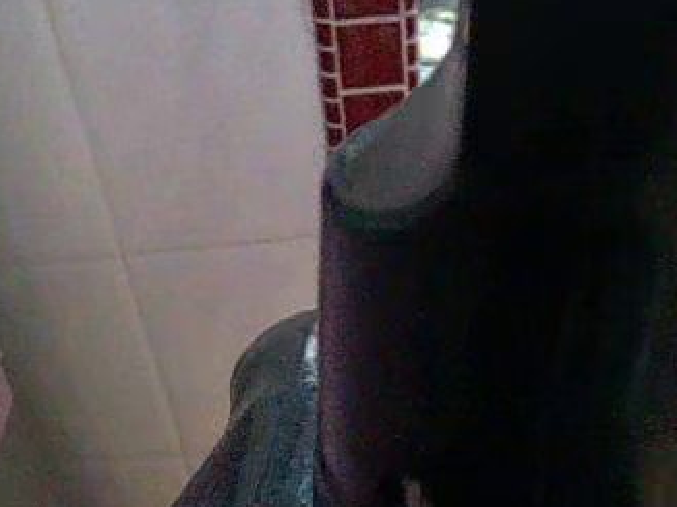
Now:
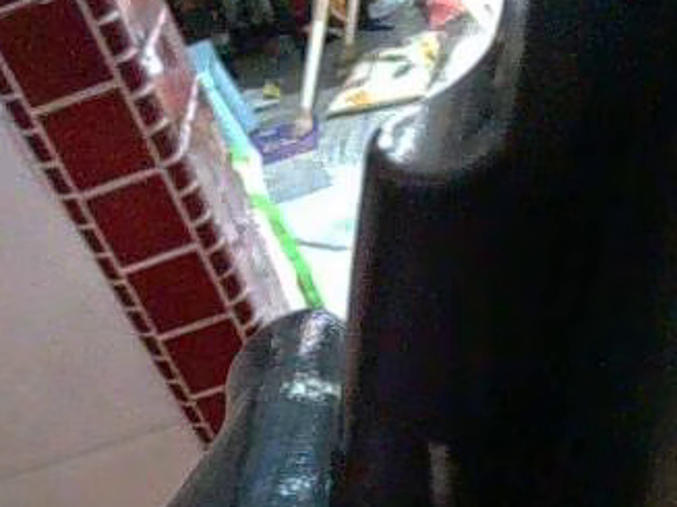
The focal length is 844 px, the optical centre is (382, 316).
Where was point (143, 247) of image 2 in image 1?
[364, 77]
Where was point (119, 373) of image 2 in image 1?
[301, 180]
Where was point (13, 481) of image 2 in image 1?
[180, 253]
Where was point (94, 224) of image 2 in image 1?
[335, 48]
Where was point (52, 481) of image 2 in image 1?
[211, 261]
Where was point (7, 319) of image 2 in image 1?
[232, 112]
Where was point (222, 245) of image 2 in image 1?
hidden
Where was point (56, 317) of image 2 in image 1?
[272, 120]
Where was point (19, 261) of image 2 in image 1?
[262, 65]
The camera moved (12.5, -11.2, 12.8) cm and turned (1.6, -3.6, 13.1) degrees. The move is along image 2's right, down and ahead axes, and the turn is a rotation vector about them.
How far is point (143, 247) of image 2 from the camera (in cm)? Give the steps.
Same point in image 1: (364, 77)
Lens distortion: small
Corrected for the turn = (364, 77) rotated by (-1.6, 3.6, -13.1) degrees = (366, 107)
Shift in x = 366 - 143 = 223 px
Pixels from centre = 366 - 382 = -16 px
Depth = (focal length · move right - pixels from centre · move ahead) / shift = (844 · 12.5 - (-16) · 12.8) / 223 = (10550 - (-204.8)) / 223 = 10754.8 / 223 = 48.2 cm
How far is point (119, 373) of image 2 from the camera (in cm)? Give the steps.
Same point in image 1: (301, 180)
Lens distortion: small
Corrected for the turn = (301, 180) rotated by (-1.6, 3.6, -13.1) degrees = (328, 220)
Shift in x = 328 - 119 = 209 px
Pixels from centre = 328 - 382 = -54 px
Depth = (focal length · move right - pixels from centre · move ahead) / shift = (844 · 12.5 - (-54) · 12.8) / 209 = (10550 - (-691.2)) / 209 = 11241.2 / 209 = 53.8 cm
